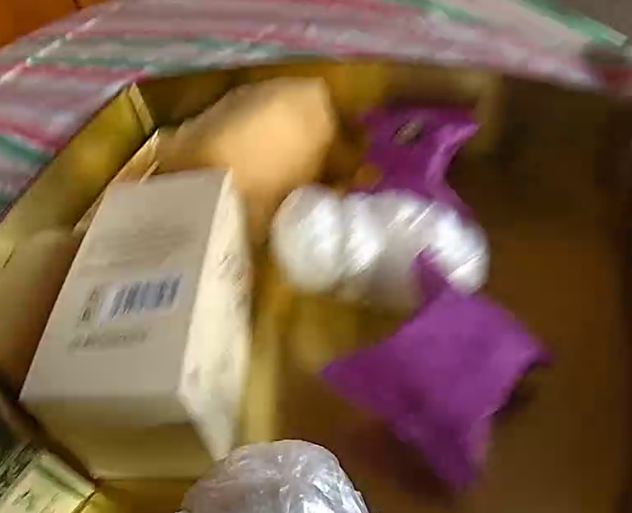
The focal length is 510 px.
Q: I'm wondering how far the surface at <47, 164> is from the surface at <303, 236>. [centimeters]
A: The Euclidean distance from the surface at <303, 236> to the surface at <47, 164> measures 13.2 centimeters.
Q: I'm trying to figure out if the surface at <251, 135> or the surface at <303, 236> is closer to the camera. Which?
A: Of the surface at <251, 135> and the surface at <303, 236>, nearest the camera position is the surface at <303, 236>.
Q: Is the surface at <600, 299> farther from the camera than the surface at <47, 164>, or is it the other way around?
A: Looking at the surface at <600, 299> and the surface at <47, 164>, the one further back is the surface at <47, 164>.
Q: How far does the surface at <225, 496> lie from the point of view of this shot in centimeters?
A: From the viewpoint of this photo, the surface at <225, 496> is 9.3 centimeters away.
